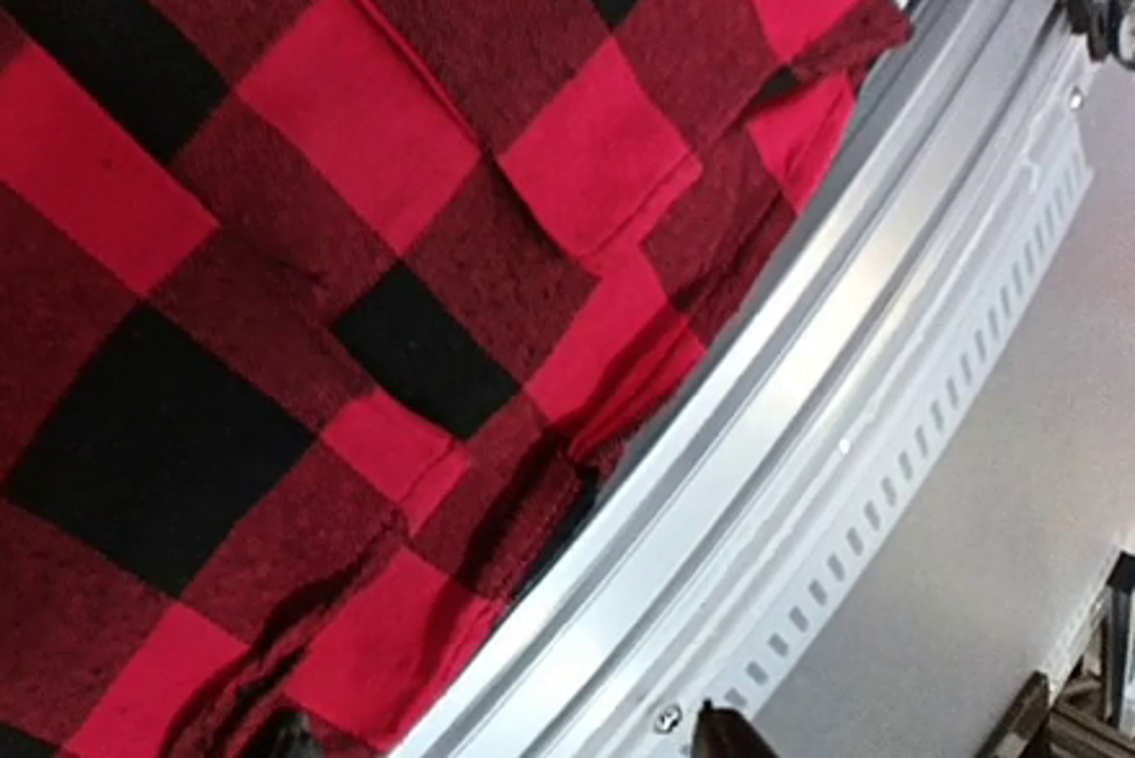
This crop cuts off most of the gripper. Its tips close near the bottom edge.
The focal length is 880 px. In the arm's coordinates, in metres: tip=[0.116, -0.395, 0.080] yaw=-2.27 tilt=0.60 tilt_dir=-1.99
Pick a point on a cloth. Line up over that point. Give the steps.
Cloth: pixel (249, 117)
Where the gripper would land: (298, 512)
Error right in the picture ~ -0.001 m
Error up in the picture ~ 0.066 m
Picture right, in the arm's axes = (cos(yaw), sin(yaw)) = (cos(-2.27), sin(-2.27)) = (-0.644, -0.765)
Picture up, in the arm's axes = (-sin(yaw), cos(yaw)) = (0.765, -0.644)
Move = error right * picture right + error up * picture up = -0.001 * (-0.644, -0.765) + 0.066 * (0.765, -0.644) = (0.051, -0.042) m
Target = tip + move = (0.116, -0.395) + (0.051, -0.042) = (0.167, -0.437) m
Length of the move = sqrt(0.051**2 + (-0.042)**2) = 0.066 m
Lined up already (within 0.02 m)? 0.066 >= 0.02, so no
